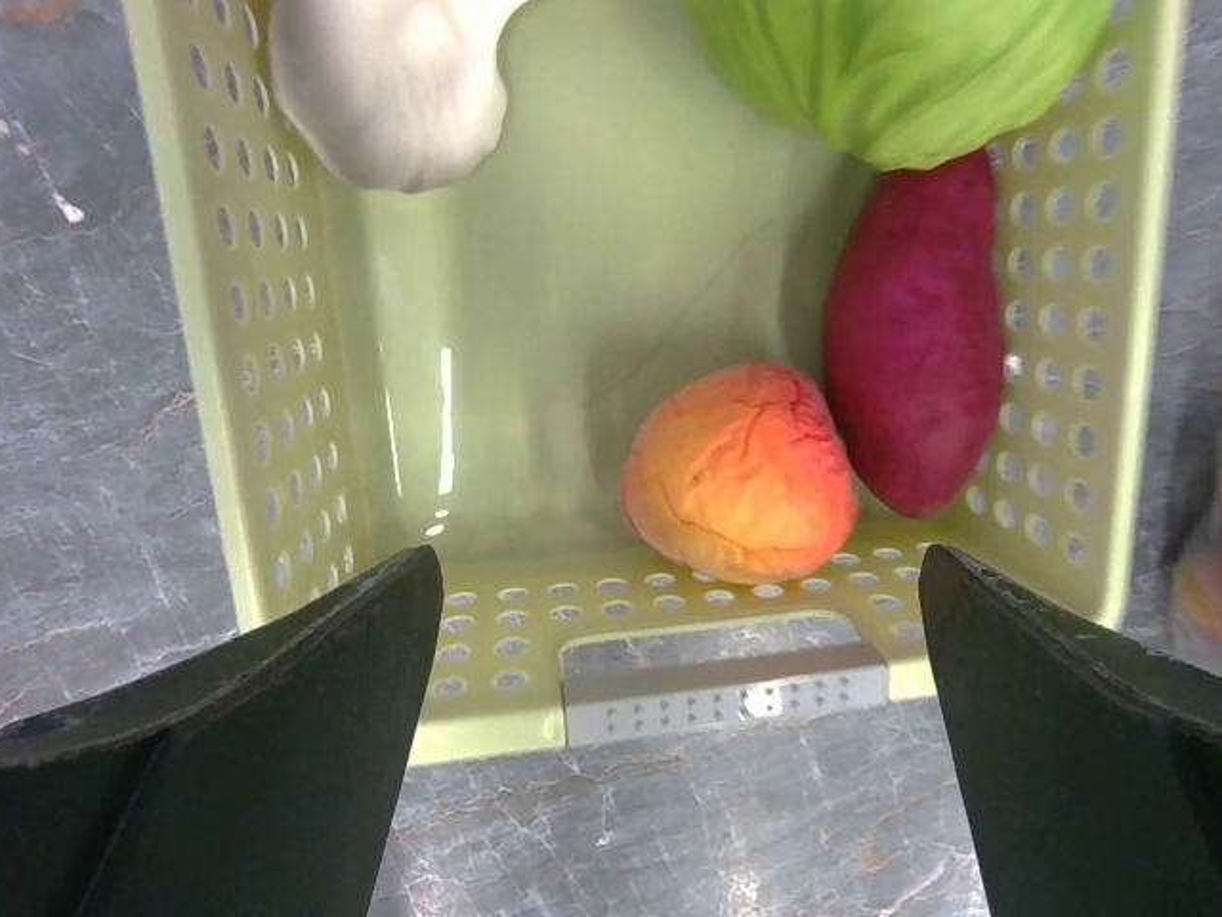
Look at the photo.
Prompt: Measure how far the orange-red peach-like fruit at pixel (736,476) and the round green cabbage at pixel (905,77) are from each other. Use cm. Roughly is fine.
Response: 10 centimeters

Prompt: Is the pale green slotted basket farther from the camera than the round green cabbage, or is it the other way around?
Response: the pale green slotted basket

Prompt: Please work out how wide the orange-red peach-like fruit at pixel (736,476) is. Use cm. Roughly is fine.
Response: 6 centimeters

